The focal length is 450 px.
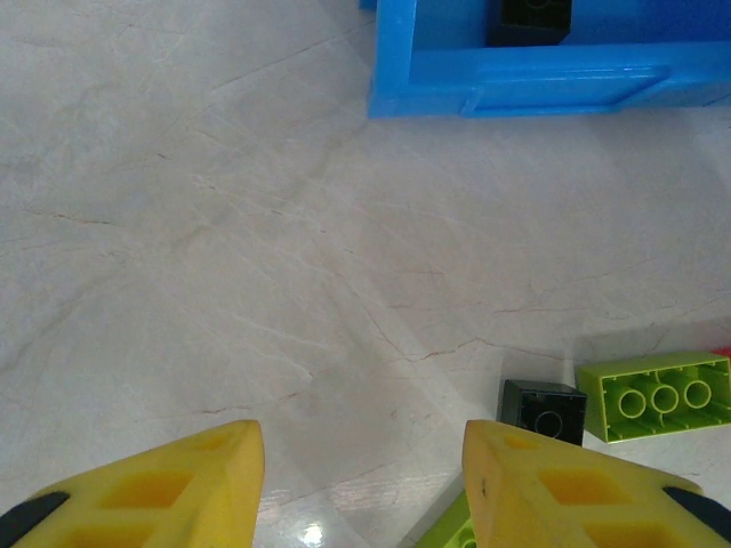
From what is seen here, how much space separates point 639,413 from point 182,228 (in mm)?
229

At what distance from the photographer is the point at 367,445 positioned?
0.22 meters

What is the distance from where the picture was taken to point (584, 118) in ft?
0.73

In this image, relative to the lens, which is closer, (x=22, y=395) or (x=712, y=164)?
(x=22, y=395)

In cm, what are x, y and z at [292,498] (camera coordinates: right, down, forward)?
(-3.2, 10.8, 21.6)

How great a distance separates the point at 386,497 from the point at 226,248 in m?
0.14

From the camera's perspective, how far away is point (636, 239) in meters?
0.23

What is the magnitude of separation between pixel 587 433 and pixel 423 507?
0.09m

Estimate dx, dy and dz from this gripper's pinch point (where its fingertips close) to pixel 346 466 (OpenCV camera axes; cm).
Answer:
(-0.7, 5.8, 12.5)

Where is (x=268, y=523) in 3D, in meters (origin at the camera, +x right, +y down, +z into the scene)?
(-0.044, 0.120, 0.216)

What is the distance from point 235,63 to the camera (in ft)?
0.69

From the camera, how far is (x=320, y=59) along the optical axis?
214mm

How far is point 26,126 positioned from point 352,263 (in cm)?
16.4

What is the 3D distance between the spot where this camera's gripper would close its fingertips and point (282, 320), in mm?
128

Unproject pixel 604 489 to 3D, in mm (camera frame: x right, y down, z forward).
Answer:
(37, 32, 67)

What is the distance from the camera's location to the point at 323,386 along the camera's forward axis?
8.52 inches

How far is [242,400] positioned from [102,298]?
0.08 metres

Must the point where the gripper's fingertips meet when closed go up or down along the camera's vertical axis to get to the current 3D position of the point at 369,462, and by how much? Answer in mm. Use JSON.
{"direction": "down", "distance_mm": 56}

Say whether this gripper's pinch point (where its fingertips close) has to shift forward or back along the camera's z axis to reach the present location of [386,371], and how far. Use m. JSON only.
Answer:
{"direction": "forward", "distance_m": 0.126}

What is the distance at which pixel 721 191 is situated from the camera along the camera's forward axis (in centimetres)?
22.8

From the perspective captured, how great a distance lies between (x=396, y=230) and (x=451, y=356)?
68 mm

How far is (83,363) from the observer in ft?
0.69

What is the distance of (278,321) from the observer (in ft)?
0.70
